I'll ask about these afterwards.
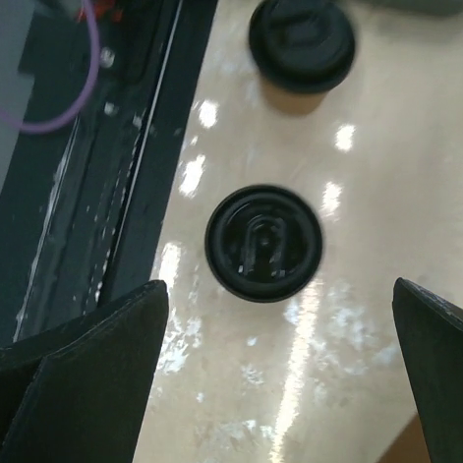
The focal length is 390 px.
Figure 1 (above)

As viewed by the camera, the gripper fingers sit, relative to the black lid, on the left.
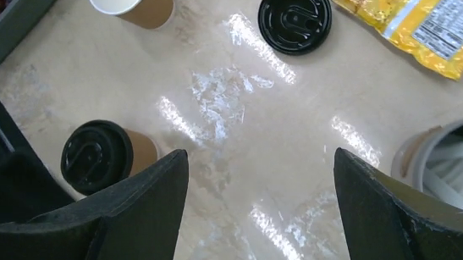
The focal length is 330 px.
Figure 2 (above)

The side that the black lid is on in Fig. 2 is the left.
